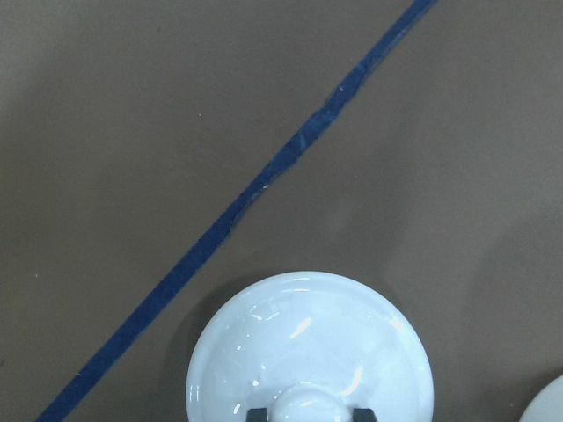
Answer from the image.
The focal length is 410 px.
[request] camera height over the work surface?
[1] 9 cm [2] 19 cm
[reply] 2
